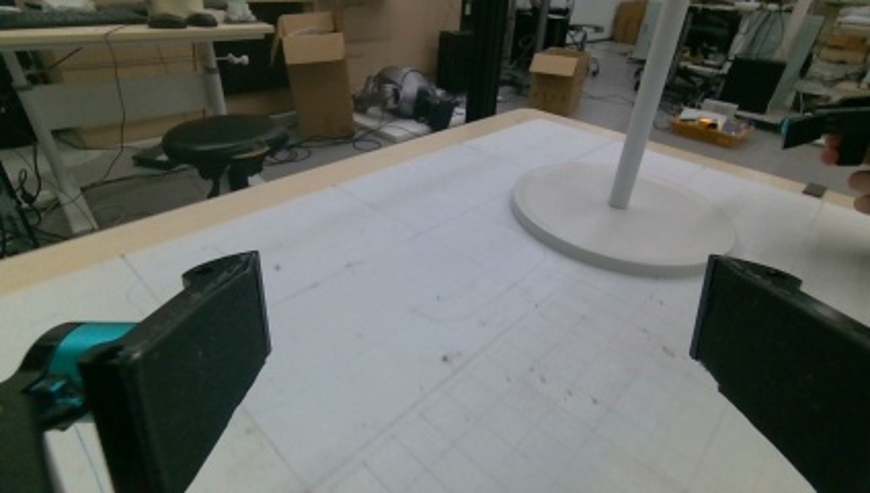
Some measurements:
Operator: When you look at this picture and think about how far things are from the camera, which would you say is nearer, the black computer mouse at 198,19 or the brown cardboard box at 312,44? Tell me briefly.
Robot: Going with the black computer mouse.
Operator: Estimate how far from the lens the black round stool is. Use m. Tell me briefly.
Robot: Looks like 1.079 m.
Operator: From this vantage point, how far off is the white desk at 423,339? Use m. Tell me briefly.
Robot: 0.287 m or so.
